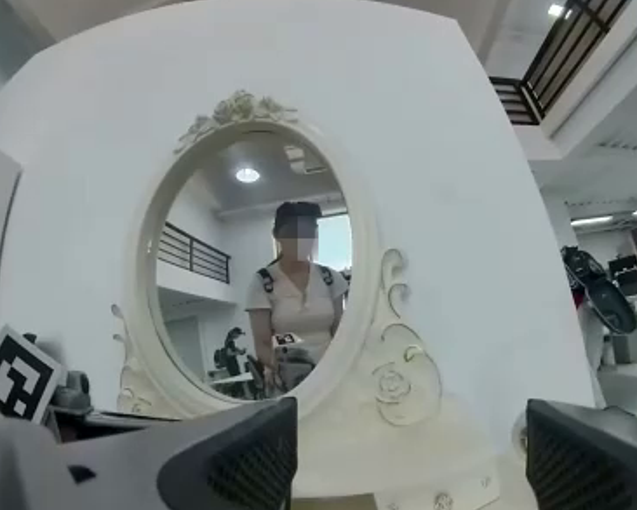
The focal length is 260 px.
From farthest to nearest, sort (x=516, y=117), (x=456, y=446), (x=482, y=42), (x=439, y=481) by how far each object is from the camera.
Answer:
1. (x=482, y=42)
2. (x=516, y=117)
3. (x=456, y=446)
4. (x=439, y=481)

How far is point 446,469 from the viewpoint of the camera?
0.806ft

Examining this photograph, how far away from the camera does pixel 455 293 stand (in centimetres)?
41.7

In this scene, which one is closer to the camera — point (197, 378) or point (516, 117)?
point (197, 378)

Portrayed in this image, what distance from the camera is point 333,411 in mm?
400

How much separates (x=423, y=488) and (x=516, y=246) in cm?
47.2

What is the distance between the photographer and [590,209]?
2912 mm

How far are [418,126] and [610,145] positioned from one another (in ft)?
10.870

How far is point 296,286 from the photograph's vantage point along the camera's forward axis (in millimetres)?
501

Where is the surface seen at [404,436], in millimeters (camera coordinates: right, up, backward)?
(124, -302, -360)

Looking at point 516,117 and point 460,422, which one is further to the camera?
point 516,117

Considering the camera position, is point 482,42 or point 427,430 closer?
point 427,430

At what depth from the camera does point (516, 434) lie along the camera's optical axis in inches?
7.80

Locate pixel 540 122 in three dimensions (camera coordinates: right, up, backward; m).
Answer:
(2.350, 1.606, -2.093)

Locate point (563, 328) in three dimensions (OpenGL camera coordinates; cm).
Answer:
(48.9, -14.9, -36.7)

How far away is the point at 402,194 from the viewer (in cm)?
48.7

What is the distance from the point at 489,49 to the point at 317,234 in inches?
183.35

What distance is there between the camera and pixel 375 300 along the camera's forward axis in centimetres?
42.7

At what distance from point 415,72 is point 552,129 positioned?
2635 mm

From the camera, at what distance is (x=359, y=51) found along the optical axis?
64.7 cm

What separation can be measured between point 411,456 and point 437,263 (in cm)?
34.0

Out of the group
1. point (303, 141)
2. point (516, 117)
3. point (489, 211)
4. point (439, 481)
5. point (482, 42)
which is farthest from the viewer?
point (482, 42)

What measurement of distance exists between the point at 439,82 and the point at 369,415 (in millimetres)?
799
